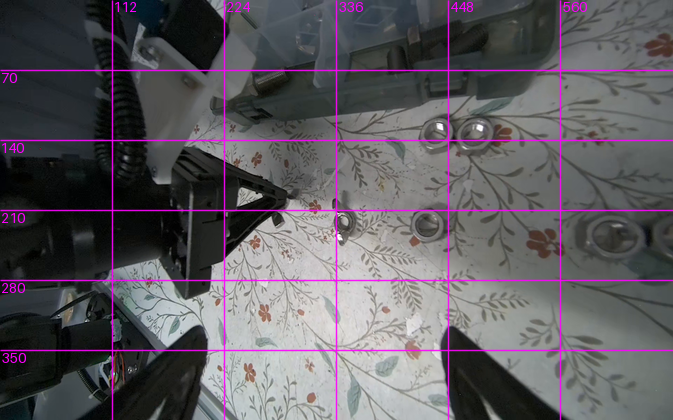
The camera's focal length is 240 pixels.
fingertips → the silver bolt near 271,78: 0.269 metres
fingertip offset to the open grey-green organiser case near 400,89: right by 0.058 metres / up by 0.080 metres / forward by 0.127 metres
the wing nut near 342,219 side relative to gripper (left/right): right
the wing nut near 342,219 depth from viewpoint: 0.227 metres
